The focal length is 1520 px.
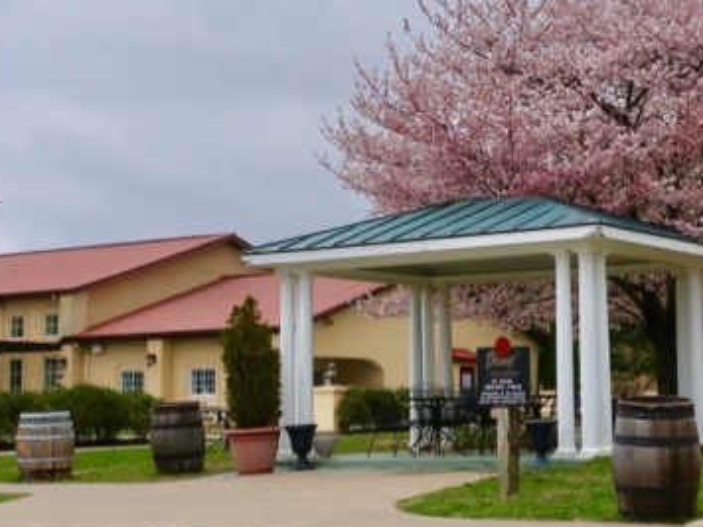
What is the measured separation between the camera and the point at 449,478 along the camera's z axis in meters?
16.2

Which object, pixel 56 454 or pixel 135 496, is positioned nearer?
pixel 135 496

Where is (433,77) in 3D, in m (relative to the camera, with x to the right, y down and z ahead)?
(1.25, -2.82, 22.97)

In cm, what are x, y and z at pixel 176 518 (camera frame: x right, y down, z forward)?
(-145, 213, 1303)

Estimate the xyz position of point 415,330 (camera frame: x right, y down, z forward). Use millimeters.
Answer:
(923, 956, 21712)

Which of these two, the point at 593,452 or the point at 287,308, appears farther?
the point at 287,308

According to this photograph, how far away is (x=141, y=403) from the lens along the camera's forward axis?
32257 mm

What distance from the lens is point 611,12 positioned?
22250 millimetres

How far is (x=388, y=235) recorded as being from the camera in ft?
59.6

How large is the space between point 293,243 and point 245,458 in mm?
2737

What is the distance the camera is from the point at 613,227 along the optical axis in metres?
16.6

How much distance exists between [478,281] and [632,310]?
411 centimetres

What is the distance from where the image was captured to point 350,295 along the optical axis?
124 ft

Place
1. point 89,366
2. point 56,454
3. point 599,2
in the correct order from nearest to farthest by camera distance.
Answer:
point 56,454 < point 599,2 < point 89,366

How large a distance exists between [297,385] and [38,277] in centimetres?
2448

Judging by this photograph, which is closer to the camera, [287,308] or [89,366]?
[287,308]

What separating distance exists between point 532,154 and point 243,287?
20662 mm

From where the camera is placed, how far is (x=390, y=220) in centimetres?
1931

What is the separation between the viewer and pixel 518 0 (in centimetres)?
2287

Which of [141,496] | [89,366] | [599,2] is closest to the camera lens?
[141,496]

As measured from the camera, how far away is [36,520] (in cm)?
1353

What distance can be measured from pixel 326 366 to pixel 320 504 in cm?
2355

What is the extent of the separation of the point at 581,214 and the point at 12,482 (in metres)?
7.79
